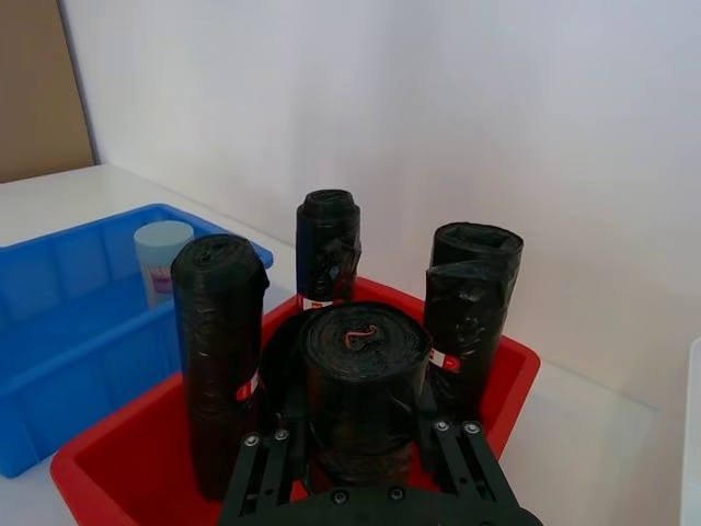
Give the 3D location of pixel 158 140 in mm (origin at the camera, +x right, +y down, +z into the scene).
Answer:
(-282, -182, 635)

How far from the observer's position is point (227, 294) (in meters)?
0.185

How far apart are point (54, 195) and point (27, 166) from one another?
0.109 m

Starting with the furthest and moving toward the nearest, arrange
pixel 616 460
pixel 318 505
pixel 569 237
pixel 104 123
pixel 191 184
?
pixel 104 123 > pixel 191 184 > pixel 569 237 > pixel 616 460 > pixel 318 505

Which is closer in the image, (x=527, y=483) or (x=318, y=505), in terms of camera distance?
(x=318, y=505)

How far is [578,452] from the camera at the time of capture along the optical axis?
0.309 m

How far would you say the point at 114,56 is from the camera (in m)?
0.619

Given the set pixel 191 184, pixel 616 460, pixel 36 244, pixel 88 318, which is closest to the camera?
pixel 616 460

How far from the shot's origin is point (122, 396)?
0.306 metres

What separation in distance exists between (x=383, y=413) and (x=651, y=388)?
1.061 ft

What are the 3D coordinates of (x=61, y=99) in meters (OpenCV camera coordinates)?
(-0.458, -0.262, 0.682)

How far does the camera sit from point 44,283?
0.385 metres

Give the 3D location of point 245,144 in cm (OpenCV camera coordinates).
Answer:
(-12.6, -14.7, 52.8)

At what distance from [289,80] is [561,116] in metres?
0.271

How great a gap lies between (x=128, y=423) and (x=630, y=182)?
356 mm

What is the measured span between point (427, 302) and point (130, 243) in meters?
0.339

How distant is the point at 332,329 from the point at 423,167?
0.942ft

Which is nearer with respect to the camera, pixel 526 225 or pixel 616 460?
pixel 616 460

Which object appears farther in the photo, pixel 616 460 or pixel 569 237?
pixel 569 237

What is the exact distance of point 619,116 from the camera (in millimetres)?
294

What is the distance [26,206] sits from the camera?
0.587 m

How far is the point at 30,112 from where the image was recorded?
0.655 metres

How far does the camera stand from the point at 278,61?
17.78 inches
